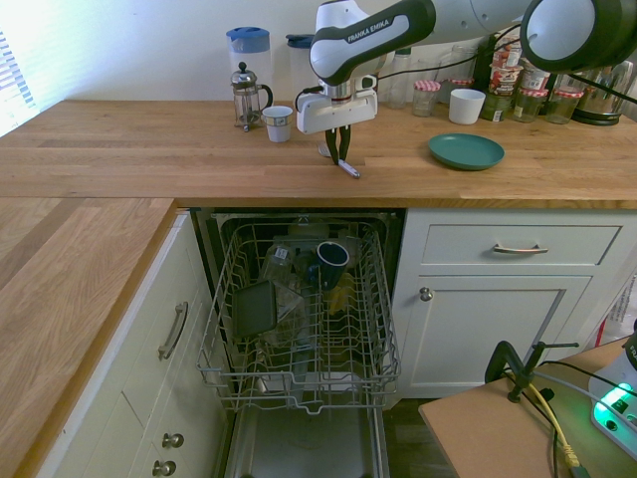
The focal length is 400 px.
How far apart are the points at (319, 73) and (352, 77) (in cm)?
6.2
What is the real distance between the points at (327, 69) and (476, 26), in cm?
25.2
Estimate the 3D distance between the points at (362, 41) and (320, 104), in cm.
23.3
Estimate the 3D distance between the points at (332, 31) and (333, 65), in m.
0.054
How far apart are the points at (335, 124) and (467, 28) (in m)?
0.383
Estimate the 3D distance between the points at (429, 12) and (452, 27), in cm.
4.1
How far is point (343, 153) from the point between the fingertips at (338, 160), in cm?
2.3
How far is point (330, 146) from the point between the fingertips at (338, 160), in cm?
5.5
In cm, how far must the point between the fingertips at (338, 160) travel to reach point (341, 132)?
7.1
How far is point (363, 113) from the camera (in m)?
0.932
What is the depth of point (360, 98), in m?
0.911
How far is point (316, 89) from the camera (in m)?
0.861
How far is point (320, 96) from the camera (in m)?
0.868
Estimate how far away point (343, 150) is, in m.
0.975
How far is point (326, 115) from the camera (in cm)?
89.1
